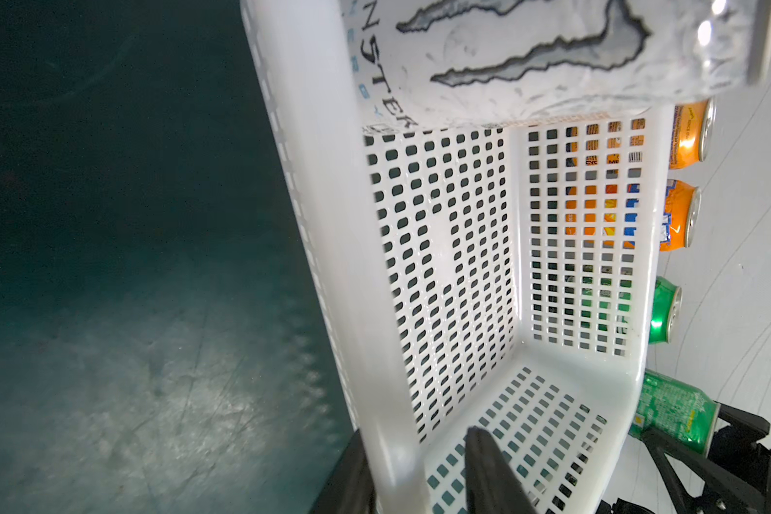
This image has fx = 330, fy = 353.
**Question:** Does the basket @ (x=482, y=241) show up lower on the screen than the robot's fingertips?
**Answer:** no

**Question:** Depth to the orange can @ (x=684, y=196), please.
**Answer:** about 29.0 cm

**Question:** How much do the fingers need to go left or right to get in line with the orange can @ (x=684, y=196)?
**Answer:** right: 23.0 cm

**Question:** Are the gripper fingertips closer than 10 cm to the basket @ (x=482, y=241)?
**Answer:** no

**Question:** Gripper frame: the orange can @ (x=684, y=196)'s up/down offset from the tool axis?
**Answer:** up: 0.5 cm

